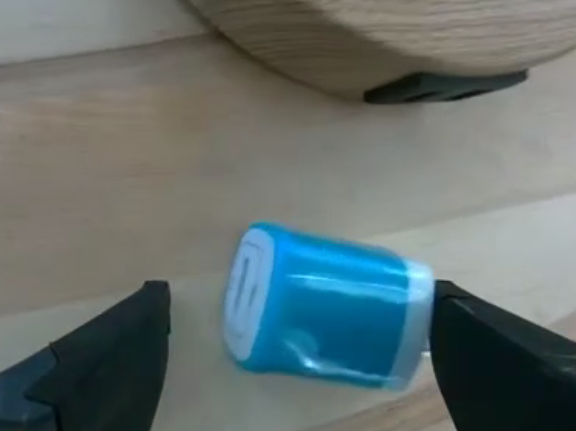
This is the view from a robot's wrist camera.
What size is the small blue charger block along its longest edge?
Approximately 4.1 centimeters.
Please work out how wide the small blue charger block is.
Approximately 2.6 centimeters.
